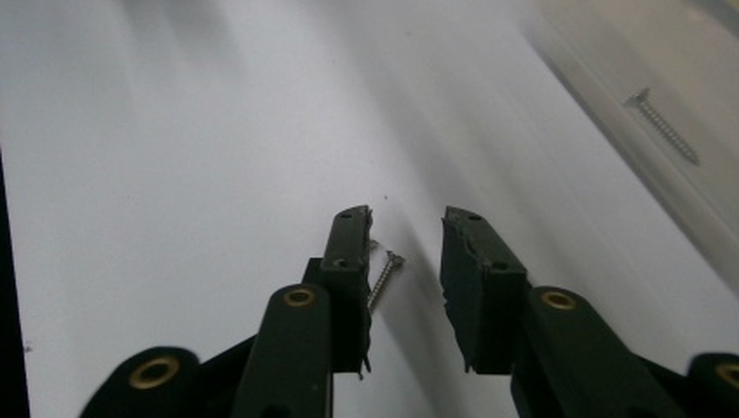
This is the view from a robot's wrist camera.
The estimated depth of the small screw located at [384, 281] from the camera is 123 millimetres.
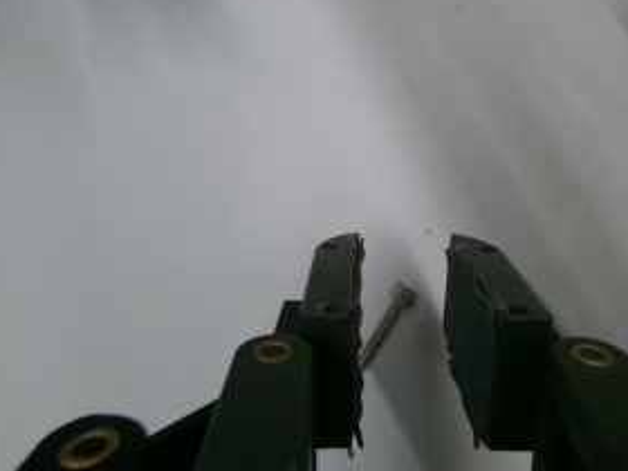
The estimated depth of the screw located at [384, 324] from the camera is 120 millimetres.
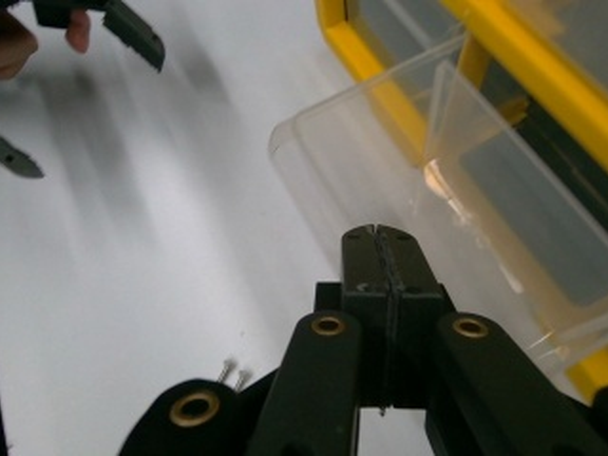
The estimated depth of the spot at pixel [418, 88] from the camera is 174 millimetres.
